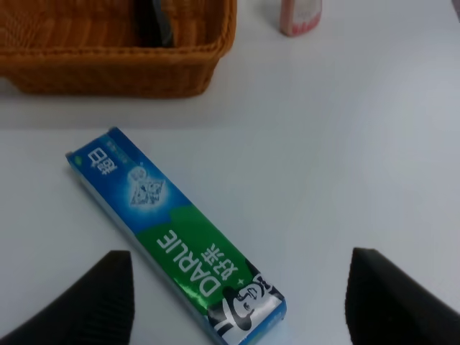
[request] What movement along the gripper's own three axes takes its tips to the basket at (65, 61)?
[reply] 0.162m to the left, 0.014m up and 0.337m forward in the gripper frame.
